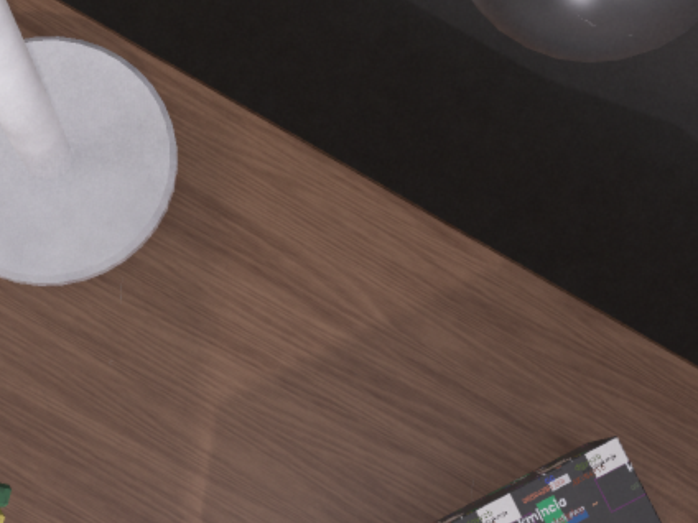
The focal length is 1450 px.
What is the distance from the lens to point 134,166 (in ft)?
2.23

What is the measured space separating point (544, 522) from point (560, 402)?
0.08m

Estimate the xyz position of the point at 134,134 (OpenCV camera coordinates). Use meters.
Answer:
(-0.101, -0.060, 0.682)

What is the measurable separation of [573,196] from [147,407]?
0.36m

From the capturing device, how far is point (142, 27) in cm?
109.3

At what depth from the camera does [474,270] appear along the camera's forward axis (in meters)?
0.70

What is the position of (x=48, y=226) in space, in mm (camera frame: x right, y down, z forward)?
(-139, -16, 671)

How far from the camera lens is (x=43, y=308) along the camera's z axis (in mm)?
678

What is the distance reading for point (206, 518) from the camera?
2.186ft

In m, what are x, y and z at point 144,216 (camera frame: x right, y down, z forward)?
(-0.095, -0.021, 0.675)

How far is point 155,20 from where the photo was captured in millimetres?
1058

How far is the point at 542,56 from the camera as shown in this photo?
29.36 inches

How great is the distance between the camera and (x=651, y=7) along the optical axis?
29.5cm

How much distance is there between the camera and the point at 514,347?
2.268 ft
